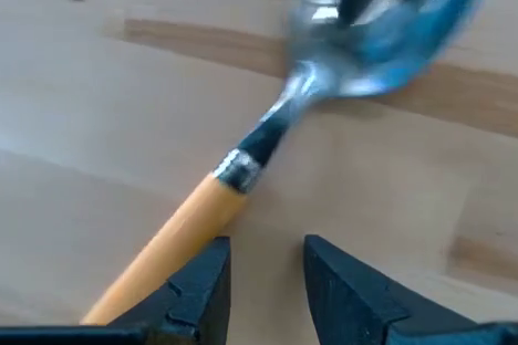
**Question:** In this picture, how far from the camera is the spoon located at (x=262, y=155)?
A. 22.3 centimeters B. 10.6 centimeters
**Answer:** B.

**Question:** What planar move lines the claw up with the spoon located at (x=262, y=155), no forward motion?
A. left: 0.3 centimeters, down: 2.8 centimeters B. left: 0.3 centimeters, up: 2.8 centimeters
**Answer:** B.

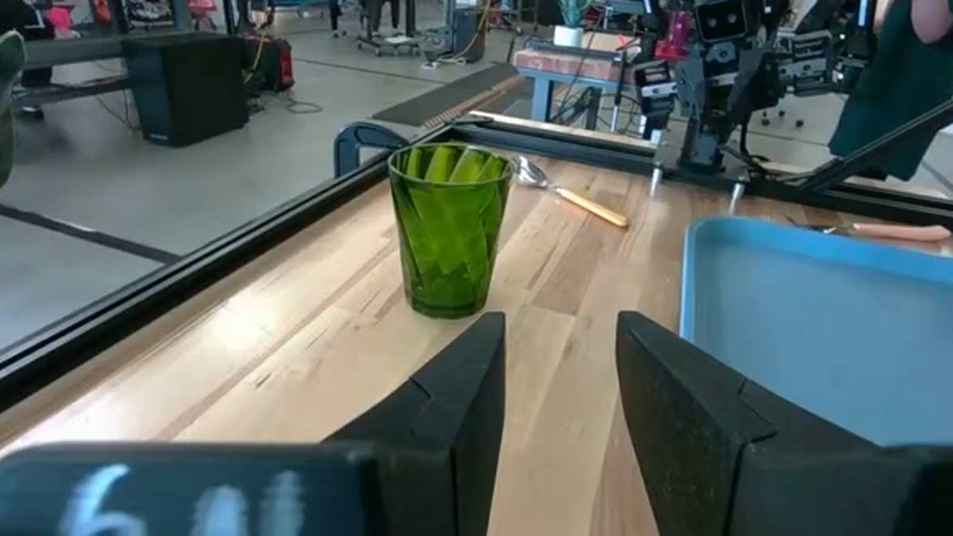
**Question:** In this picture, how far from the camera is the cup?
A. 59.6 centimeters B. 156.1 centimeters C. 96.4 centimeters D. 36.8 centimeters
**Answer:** D.

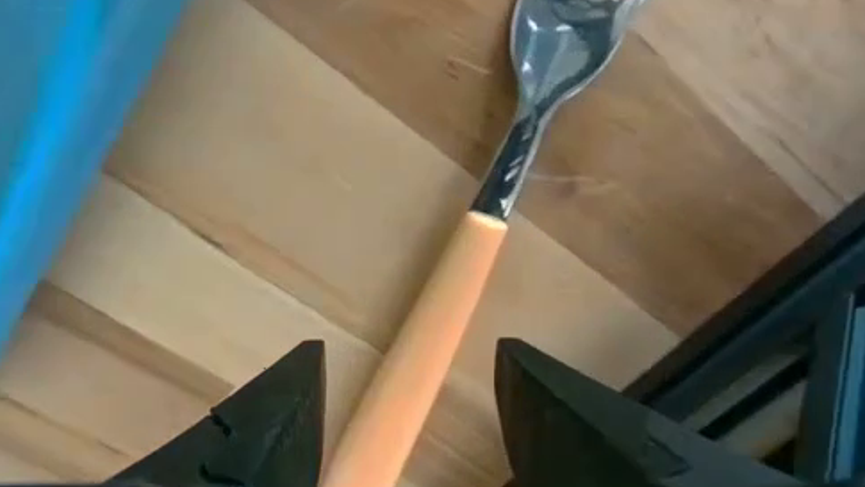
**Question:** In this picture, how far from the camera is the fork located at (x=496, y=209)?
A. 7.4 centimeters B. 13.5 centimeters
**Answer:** B.

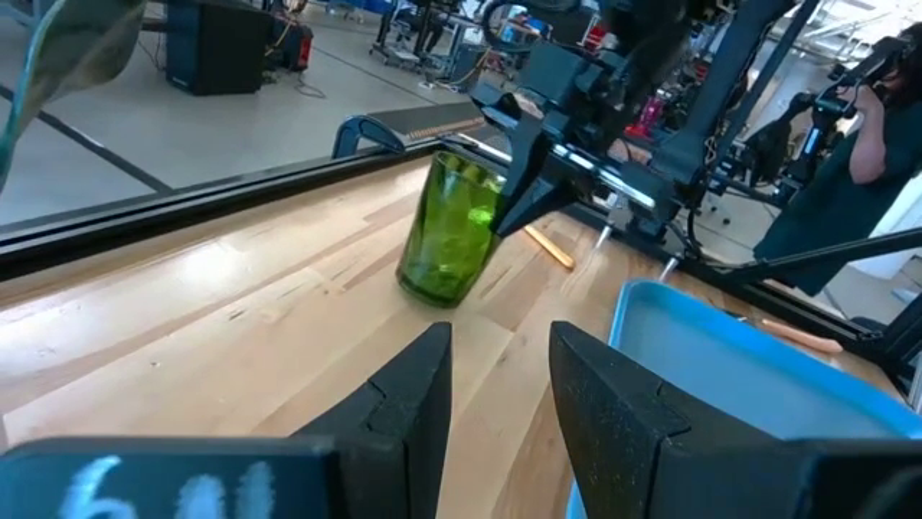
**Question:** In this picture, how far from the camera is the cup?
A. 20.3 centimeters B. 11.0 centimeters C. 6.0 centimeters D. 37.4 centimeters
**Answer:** D.

